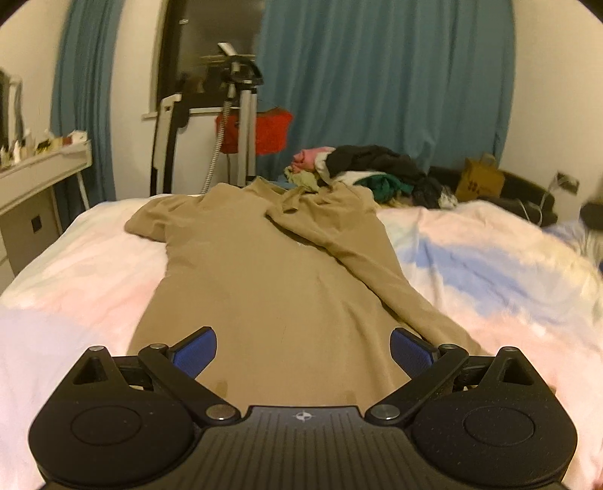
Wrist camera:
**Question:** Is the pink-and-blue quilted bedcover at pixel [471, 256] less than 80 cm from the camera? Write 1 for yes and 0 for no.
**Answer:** 1

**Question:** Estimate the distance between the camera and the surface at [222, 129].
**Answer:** about 102.5 cm

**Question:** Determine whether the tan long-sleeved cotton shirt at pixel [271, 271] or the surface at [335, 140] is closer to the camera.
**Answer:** the tan long-sleeved cotton shirt at pixel [271, 271]

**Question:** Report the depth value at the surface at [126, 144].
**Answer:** about 139.4 cm

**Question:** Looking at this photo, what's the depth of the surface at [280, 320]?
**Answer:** about 29.9 cm

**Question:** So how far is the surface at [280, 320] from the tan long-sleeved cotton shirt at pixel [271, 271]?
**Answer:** about 8.9 cm

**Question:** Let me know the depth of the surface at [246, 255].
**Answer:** about 39.5 cm

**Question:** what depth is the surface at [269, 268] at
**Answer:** about 37.7 cm

